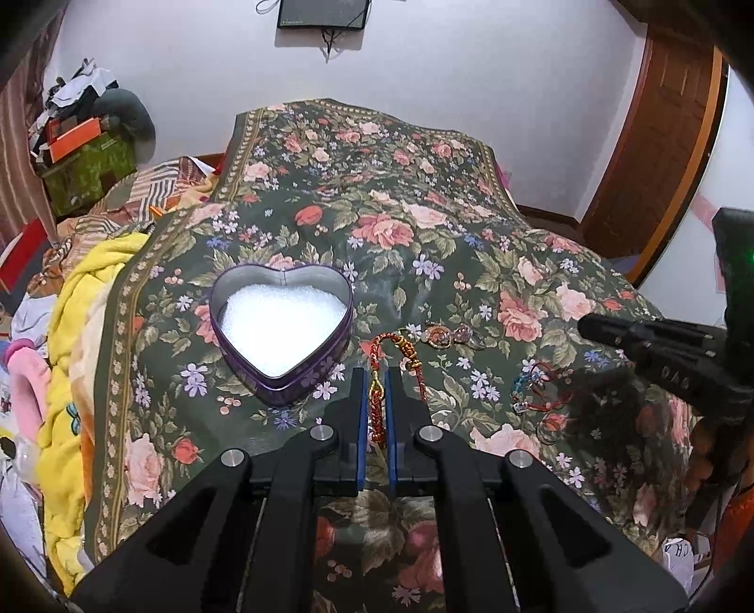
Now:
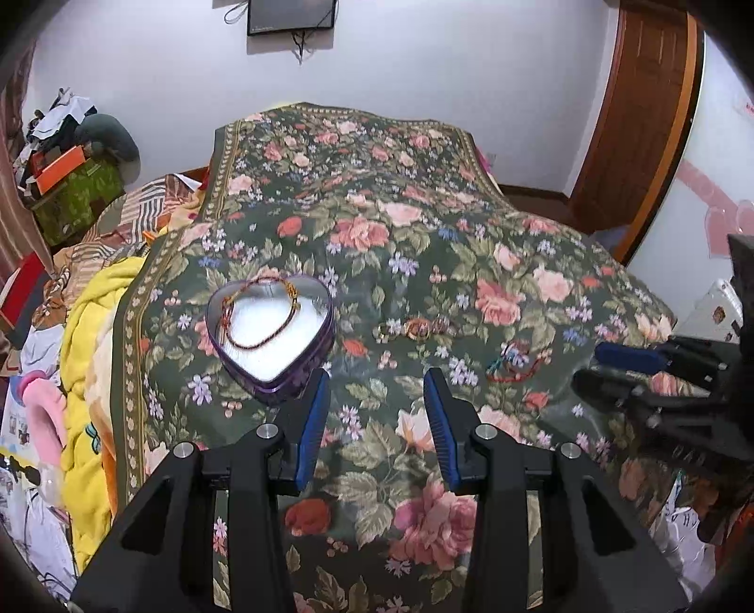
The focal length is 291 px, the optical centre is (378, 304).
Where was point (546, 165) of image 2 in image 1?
[560, 188]
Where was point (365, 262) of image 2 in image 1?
[388, 261]
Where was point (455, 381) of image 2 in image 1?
[476, 395]
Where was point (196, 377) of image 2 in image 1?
[191, 366]
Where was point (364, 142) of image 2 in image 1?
[385, 145]
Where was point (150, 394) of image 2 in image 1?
[137, 379]
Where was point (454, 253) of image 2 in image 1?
[479, 261]
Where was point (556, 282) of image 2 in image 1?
[579, 301]
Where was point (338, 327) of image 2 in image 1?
[354, 326]
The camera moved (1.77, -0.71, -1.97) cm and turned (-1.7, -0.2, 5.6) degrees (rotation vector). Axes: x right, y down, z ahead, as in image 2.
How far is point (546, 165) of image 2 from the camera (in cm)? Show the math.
Match in image 1: (560, 188)
Lens distortion: too large to triangulate
Estimated depth ≈ 173.1 cm
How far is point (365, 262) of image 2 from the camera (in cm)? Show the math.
Match in image 1: (388, 261)
Lens distortion: small
Without the rotation = (388, 261) rotated by (1.7, 0.2, -5.6) degrees = (384, 251)
Shift in x = 384 - 365 = 19 px
Pixels from centre = 384 - 378 = 6 px
Depth = (focal length × move right - pixels from centre × move ahead) / shift = (291 × 1.77 - 6 × (-1.97)) / 19 = (515.07 - (-11.82)) / 19 = 526.89 / 19 = 27.7 cm
